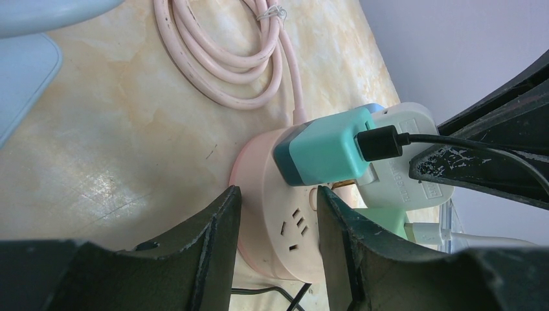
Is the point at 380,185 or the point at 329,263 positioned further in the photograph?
the point at 380,185

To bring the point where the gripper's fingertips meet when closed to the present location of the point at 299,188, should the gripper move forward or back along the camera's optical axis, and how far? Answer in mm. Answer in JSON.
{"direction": "forward", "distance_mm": 19}

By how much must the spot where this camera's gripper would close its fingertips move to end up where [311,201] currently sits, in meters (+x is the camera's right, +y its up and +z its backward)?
(0.020, -0.010, -0.026)

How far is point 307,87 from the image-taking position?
0.253 m

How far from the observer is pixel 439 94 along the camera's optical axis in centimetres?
51.0

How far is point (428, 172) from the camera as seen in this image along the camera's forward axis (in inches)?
6.14

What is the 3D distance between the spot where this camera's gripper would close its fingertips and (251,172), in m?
0.019

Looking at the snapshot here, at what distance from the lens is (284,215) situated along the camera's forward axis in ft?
0.507

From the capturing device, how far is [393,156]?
0.127m

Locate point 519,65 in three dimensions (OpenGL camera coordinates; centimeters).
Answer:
(37.8, 14.1, -43.4)

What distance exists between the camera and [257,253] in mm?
153

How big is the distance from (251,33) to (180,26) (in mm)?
62

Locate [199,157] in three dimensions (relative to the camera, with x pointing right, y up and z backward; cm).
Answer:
(-4.4, -0.1, -15.4)

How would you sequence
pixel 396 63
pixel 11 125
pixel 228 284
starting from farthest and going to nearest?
pixel 396 63, pixel 228 284, pixel 11 125

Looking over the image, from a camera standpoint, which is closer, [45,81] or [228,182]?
[45,81]

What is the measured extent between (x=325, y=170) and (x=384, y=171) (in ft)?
0.169

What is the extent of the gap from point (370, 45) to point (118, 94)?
379 mm

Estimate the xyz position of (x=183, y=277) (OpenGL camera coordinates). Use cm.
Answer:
(-2.0, -2.5, -5.7)

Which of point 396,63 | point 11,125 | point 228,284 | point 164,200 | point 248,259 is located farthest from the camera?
point 396,63

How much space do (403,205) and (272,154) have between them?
0.290ft

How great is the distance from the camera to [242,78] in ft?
0.613

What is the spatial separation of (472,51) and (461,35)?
3.2 centimetres

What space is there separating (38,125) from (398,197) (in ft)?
0.593

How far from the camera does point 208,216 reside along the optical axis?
0.323ft

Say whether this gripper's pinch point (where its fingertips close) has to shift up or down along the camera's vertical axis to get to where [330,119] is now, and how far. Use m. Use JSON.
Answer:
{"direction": "up", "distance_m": 0.039}

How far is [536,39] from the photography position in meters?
0.408

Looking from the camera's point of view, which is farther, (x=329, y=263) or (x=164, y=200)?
(x=164, y=200)
